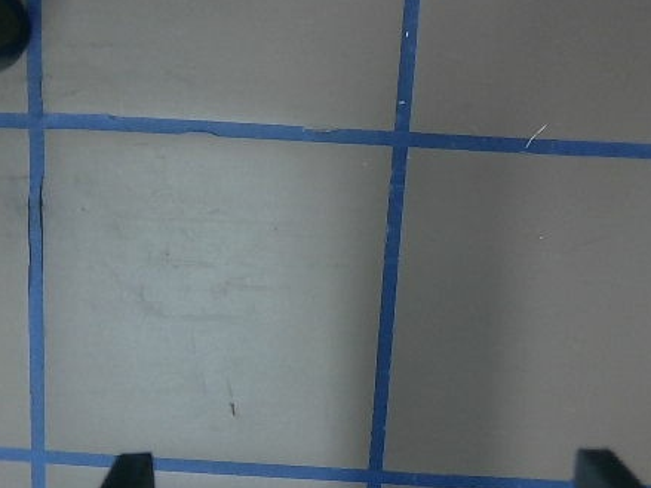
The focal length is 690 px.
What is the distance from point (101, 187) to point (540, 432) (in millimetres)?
347

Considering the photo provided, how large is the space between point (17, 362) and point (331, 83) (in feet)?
0.957

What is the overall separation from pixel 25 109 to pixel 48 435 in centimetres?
23.0

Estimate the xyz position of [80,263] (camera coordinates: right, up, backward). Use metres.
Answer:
(-0.167, -0.013, -0.466)

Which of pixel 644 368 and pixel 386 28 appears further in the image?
pixel 644 368

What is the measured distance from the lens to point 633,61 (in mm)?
440

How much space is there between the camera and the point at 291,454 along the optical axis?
0.493 metres

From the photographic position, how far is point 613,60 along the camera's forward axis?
43.9cm

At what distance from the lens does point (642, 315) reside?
0.473 metres

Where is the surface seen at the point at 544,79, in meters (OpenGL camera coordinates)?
(0.141, 0.106, -0.442)

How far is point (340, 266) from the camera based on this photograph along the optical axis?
466 mm

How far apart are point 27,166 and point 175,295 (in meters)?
0.131

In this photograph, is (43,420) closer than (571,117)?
No

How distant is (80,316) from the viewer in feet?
1.553

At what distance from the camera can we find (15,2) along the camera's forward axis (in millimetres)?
424

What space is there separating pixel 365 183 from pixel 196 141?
4.54 inches

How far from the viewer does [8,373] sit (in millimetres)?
481

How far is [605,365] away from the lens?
0.480 metres

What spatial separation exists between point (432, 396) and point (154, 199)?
0.234 meters

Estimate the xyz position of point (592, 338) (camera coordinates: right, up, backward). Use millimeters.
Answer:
(182, -65, -476)
